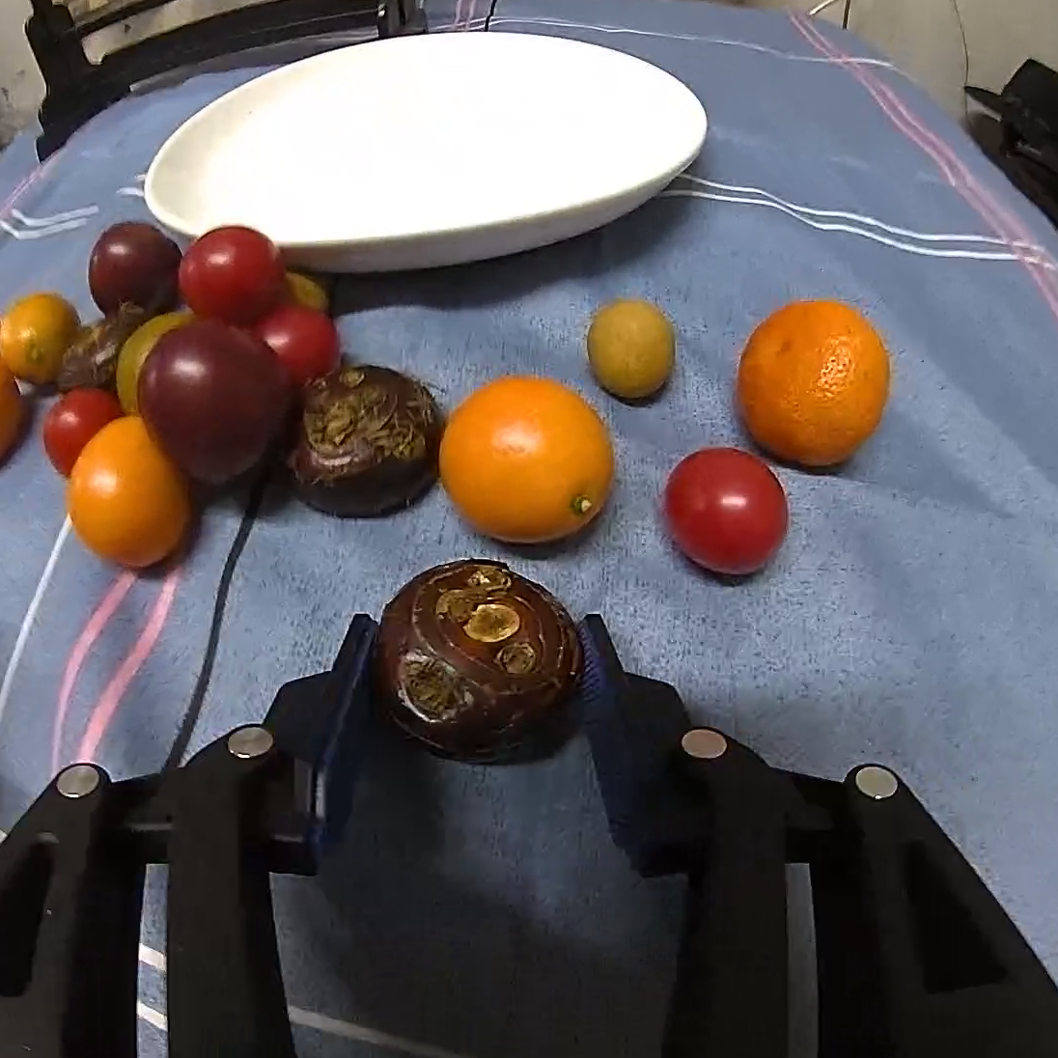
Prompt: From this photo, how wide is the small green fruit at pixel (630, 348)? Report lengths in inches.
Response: Approximately 1.0 inches

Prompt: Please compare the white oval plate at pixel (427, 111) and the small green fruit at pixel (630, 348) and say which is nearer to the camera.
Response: The small green fruit

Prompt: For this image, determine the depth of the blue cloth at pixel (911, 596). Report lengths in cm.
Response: Approximately 12.1 centimeters

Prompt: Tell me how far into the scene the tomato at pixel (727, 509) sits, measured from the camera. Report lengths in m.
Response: Approximately 0.118 meters

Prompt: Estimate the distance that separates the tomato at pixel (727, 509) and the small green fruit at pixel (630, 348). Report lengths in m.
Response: Approximately 0.055 meters

